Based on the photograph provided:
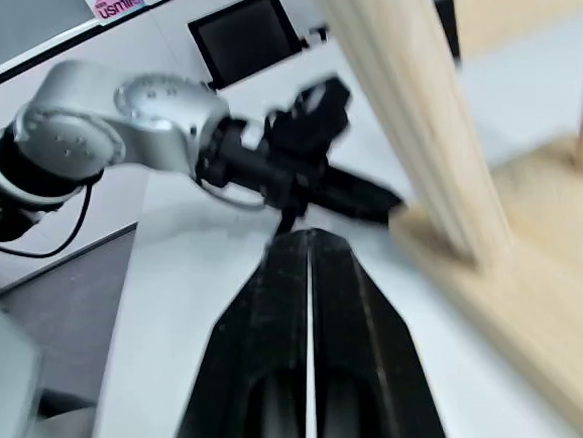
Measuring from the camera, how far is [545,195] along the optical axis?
195 mm

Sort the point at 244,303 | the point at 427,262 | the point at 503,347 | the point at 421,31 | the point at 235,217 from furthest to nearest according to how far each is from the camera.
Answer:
the point at 235,217
the point at 427,262
the point at 503,347
the point at 421,31
the point at 244,303

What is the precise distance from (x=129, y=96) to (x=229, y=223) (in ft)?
0.482

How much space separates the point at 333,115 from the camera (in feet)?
0.666

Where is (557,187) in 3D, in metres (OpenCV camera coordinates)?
(0.173, -0.021, 0.197)

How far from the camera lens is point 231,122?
0.783 feet

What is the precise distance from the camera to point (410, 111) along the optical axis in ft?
0.418

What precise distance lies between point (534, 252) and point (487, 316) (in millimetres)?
49

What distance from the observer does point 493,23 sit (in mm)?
135

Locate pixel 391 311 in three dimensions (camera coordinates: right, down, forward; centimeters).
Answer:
(2.1, 1.9, 6.2)

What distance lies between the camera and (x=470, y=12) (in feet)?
0.431

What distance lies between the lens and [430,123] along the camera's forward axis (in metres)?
0.129

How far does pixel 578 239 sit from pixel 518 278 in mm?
43

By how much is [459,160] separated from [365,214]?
0.092 meters

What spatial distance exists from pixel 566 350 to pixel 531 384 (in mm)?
22

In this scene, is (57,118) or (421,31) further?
(57,118)

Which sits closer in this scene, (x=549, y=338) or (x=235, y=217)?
(x=549, y=338)

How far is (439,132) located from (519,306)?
3.91 inches

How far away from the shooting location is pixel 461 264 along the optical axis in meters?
0.178

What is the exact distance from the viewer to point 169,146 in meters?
0.227

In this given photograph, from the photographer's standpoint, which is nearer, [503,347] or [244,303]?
[244,303]

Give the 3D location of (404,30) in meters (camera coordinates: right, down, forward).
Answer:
(0.041, -0.067, 0.111)

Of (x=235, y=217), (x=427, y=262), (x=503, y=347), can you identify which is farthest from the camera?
(x=235, y=217)
